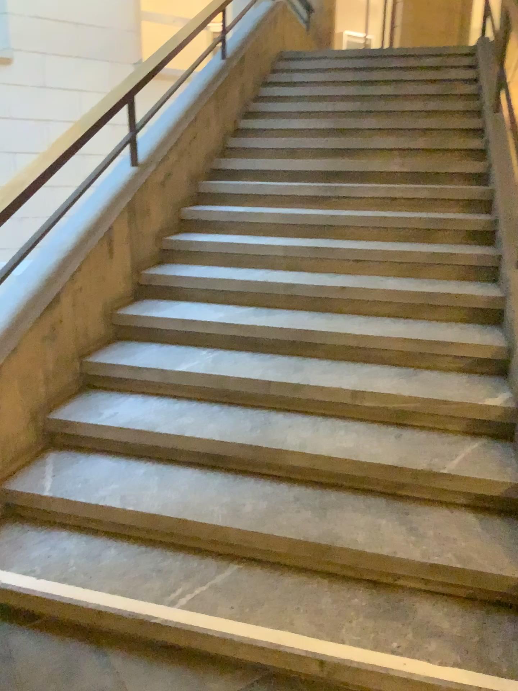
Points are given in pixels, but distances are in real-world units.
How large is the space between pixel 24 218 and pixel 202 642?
1.76 metres

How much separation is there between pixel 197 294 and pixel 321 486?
135 cm

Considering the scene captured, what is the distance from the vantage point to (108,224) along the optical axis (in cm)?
294

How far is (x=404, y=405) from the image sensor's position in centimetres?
242

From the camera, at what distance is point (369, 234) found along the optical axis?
11.4ft

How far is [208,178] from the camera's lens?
409cm

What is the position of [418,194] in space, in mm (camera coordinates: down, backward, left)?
(-941, -3779, -1051)

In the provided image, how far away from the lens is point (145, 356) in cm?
278

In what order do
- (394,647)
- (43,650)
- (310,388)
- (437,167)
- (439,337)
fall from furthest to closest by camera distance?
1. (437,167)
2. (439,337)
3. (310,388)
4. (43,650)
5. (394,647)

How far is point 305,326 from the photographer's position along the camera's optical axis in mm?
2867

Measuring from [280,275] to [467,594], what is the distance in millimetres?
1885

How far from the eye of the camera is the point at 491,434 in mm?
2311

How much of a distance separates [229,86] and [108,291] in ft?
7.95

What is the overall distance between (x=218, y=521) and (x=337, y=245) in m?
1.91

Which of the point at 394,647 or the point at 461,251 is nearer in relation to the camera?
the point at 394,647

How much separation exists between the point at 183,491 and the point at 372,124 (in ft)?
11.5

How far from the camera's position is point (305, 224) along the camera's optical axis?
3570 mm

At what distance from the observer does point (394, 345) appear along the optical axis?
2703mm

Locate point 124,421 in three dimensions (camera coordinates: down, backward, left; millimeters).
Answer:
(354, -2449, 569)

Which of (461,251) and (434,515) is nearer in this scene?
(434,515)

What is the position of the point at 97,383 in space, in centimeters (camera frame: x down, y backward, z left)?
(22, -278, 78)

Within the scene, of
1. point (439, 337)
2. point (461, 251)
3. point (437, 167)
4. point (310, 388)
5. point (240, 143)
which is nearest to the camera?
point (310, 388)

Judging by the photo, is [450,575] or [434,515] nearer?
[450,575]
